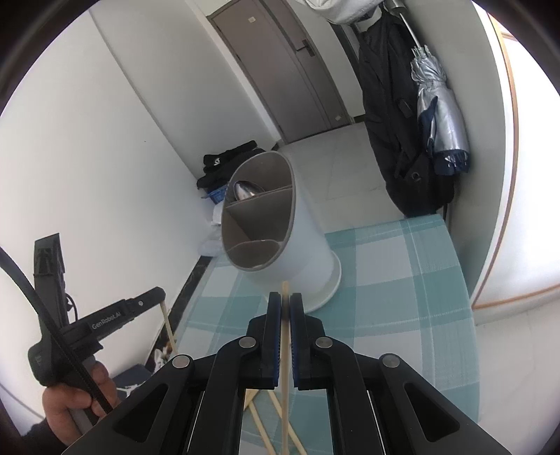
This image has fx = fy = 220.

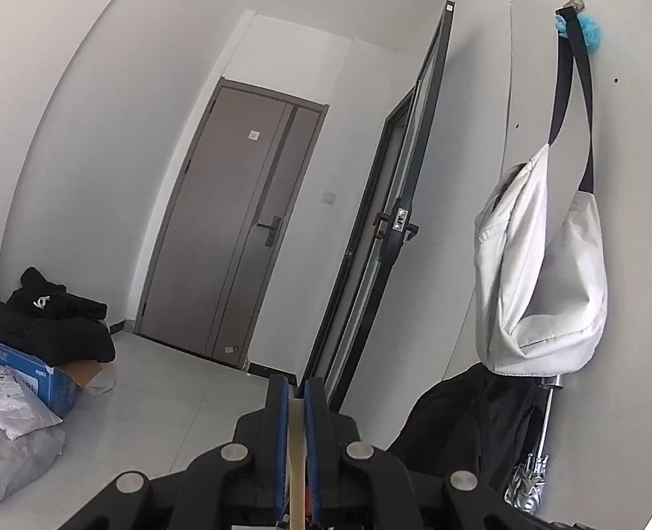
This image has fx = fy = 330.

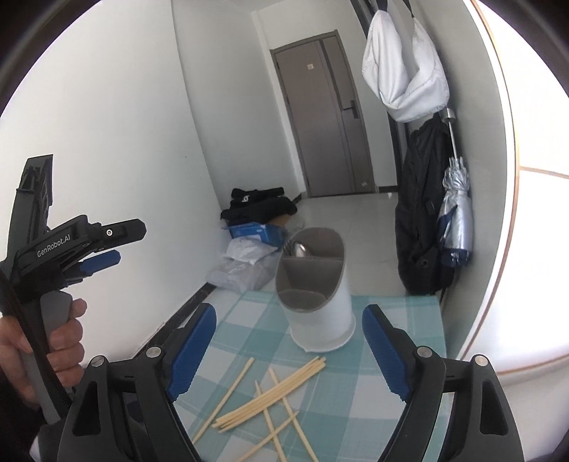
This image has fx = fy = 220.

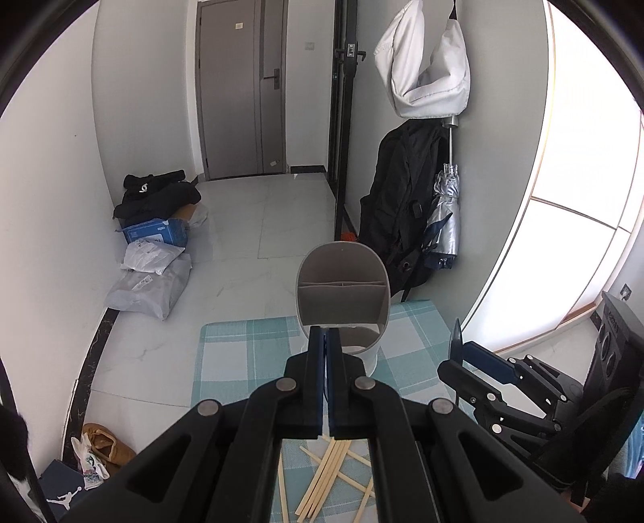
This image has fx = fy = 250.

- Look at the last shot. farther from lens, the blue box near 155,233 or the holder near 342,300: The blue box
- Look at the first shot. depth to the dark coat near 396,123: 30 centimeters
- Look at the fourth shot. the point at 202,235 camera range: 141 centimeters
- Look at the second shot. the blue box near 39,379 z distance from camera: 71 centimeters
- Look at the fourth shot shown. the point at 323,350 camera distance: 11 centimeters
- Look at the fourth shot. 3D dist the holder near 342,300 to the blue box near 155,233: 116 centimeters
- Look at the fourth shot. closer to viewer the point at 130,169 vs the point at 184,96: The point at 130,169
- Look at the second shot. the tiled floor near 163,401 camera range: 134 centimeters
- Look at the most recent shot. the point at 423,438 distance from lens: 6 centimeters
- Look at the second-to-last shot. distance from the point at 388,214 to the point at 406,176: 146 centimeters
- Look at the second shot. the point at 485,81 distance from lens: 82 centimeters
